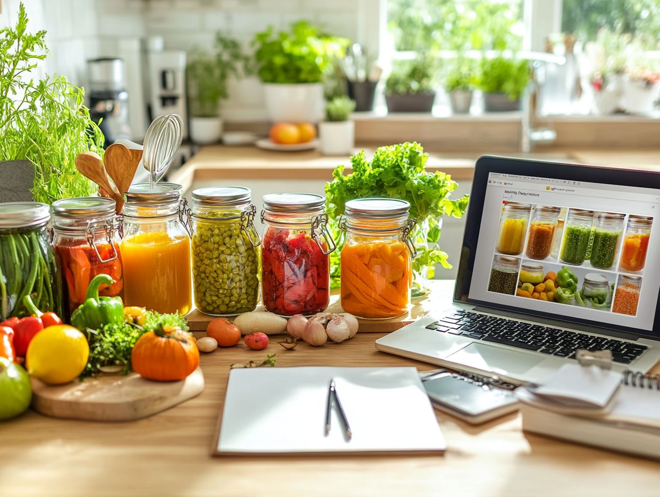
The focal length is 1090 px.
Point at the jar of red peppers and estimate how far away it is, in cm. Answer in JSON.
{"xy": [295, 254], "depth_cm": 139.5}
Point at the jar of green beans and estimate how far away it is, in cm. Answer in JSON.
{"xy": [225, 250], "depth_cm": 139.1}
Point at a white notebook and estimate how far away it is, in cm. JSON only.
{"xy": [303, 412], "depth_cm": 117.7}
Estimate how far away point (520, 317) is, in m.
1.418
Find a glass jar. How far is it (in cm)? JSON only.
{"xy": [156, 249], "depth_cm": 138.5}
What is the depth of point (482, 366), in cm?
127.0
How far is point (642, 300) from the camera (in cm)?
134.2
